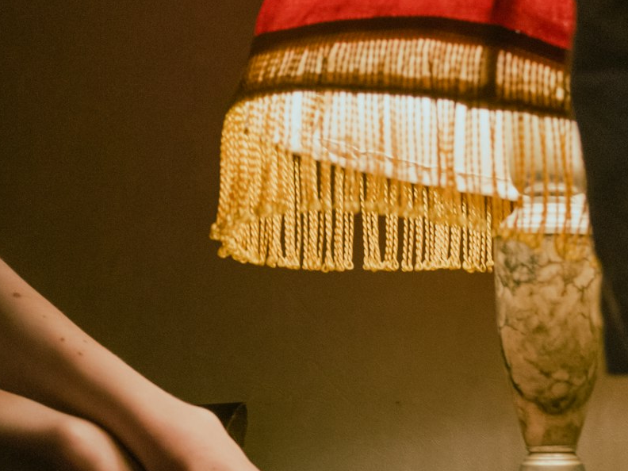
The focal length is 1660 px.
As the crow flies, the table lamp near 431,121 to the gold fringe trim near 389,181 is seven centimetres.
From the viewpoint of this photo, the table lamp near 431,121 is seventy-nine centimetres away.
